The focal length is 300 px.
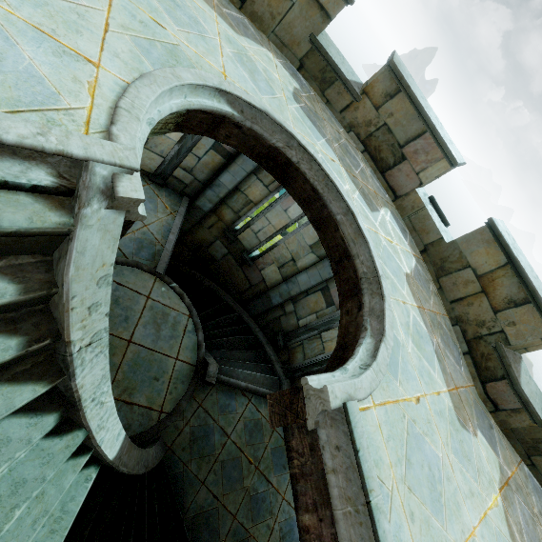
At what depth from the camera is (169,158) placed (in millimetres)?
7538

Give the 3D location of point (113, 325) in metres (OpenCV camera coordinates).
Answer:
(-2.95, 1.01, 5.91)

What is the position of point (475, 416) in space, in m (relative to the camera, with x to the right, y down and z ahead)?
(3.01, 2.12, 4.45)

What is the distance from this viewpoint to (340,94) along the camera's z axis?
609 centimetres

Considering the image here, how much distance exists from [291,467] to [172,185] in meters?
7.52

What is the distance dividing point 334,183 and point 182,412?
5.13 m

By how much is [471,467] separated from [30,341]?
180 inches

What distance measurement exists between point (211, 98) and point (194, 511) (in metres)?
6.52

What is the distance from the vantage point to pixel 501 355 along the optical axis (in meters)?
4.87

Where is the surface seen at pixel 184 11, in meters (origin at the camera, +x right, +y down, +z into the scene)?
(-1.01, -3.06, 3.50)

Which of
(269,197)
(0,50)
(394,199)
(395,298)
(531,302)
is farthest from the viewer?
(269,197)

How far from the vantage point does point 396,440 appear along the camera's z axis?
9.08 feet

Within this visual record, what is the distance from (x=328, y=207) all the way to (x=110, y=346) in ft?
15.1

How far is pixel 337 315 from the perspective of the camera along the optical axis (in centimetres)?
767

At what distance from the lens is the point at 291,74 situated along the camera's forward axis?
18.0 ft

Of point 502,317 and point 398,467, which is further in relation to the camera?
point 502,317

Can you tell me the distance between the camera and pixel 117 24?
8.29ft

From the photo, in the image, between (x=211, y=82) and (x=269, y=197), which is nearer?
(x=211, y=82)

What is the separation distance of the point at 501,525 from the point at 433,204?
214 inches

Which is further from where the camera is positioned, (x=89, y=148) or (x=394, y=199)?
(x=394, y=199)

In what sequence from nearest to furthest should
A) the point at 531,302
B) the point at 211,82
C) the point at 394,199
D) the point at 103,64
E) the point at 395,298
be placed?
1. the point at 103,64
2. the point at 211,82
3. the point at 395,298
4. the point at 531,302
5. the point at 394,199

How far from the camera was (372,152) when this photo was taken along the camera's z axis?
21.4 ft

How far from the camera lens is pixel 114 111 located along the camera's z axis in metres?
2.02
